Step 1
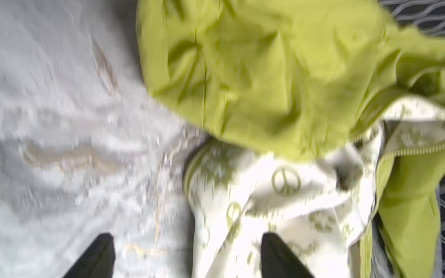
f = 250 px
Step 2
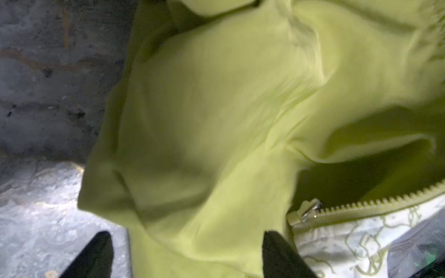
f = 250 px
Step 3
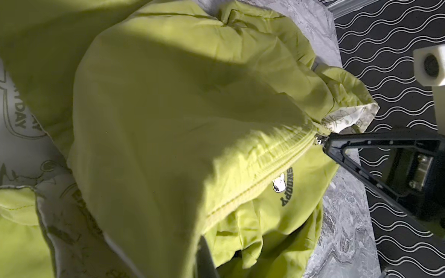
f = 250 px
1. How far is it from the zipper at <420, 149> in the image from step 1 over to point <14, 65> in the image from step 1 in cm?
48.1 centimetres
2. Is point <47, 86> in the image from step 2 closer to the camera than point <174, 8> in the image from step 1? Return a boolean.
True
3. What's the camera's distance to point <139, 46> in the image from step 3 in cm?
24.6 centimetres
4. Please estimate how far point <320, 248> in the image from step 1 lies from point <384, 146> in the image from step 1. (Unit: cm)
18.1 centimetres
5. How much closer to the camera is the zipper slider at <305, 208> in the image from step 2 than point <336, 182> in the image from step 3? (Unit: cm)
47.7 centimetres
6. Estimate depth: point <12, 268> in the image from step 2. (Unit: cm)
11.8 centimetres
